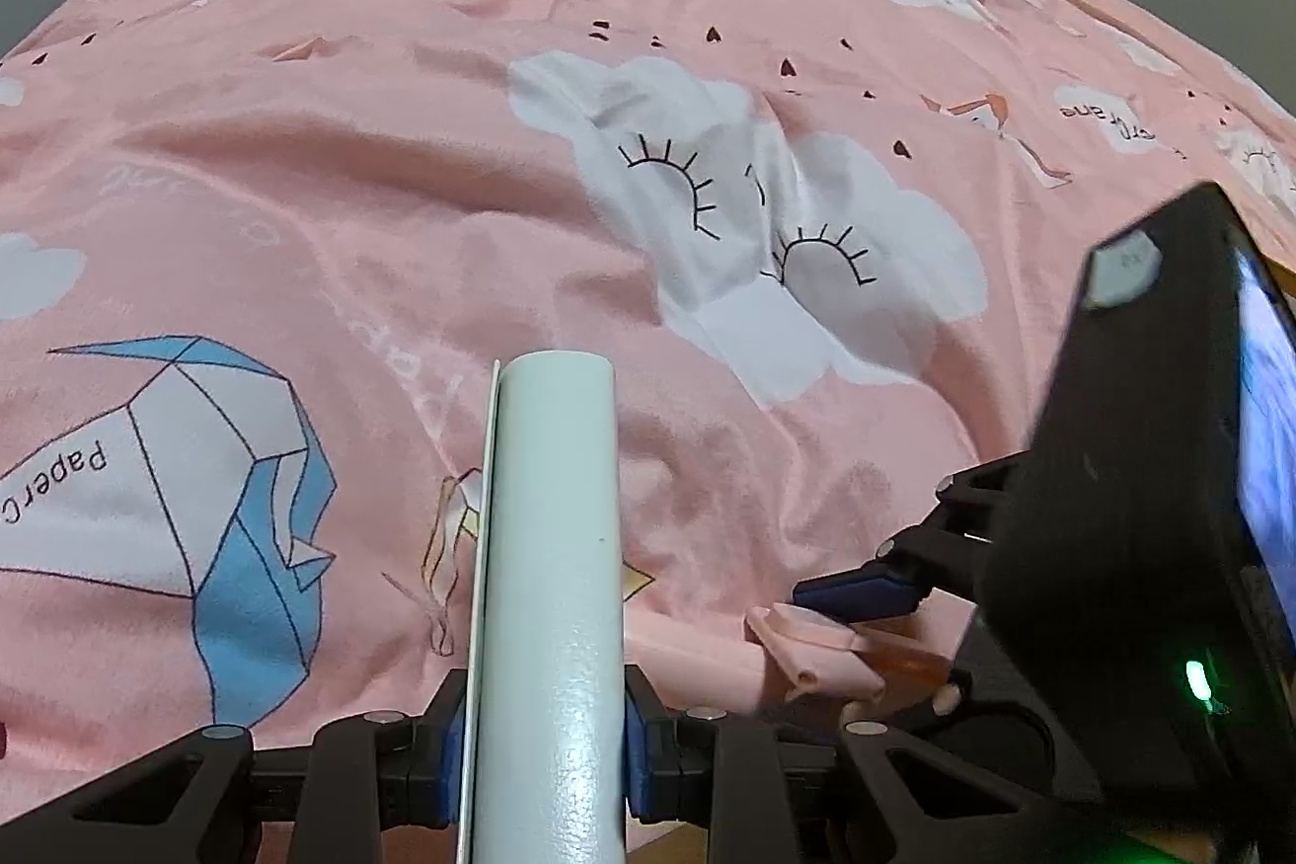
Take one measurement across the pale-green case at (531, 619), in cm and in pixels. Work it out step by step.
True size ≈ 2.8 cm
Edges: (472, 619), (622, 621)
Size in pixels = √((622 - 472)² + (621 - 619)²) = 150 px
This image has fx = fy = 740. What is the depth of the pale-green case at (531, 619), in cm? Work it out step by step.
Distance from the camera = focal length · true size / size in pixels = 740 · 2.8 / 150 = 13.8 cm
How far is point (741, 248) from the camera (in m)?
0.32
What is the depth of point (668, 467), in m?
0.25
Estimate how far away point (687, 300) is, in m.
0.30
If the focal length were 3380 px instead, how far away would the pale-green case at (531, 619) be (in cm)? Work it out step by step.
Distance from the camera = focal length · true size / size in pixels = 3380 · 2.8 / 150 = 63.1 cm
